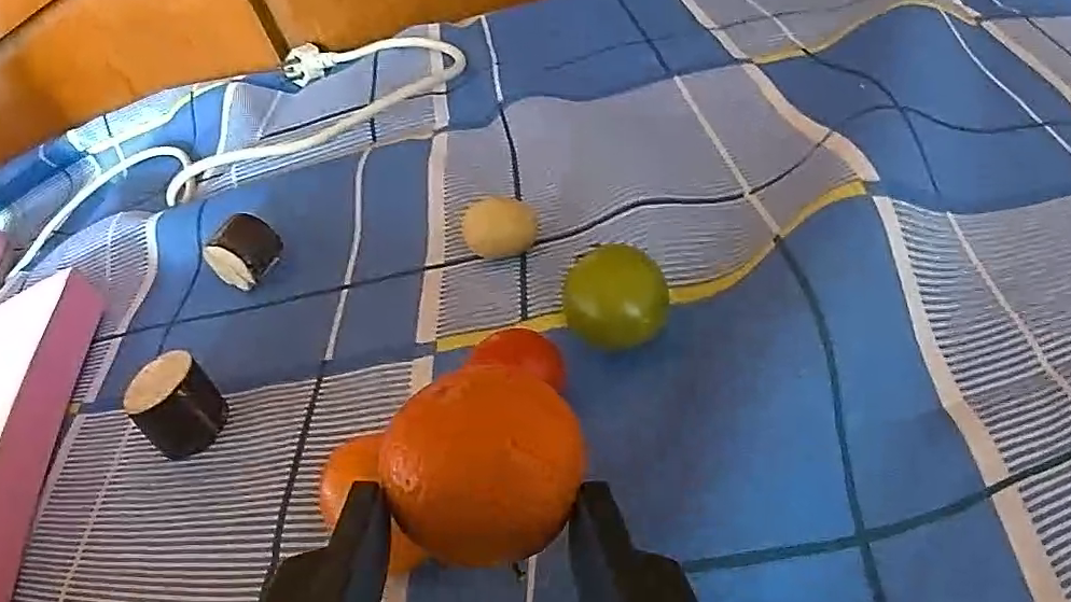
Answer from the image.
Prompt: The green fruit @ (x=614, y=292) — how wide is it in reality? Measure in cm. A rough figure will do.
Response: 3

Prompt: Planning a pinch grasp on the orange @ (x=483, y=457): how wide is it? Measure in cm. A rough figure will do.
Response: 4

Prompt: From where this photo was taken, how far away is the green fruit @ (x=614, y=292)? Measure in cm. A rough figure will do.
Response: 19

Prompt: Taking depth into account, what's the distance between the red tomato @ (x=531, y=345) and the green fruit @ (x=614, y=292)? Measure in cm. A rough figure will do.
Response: 3

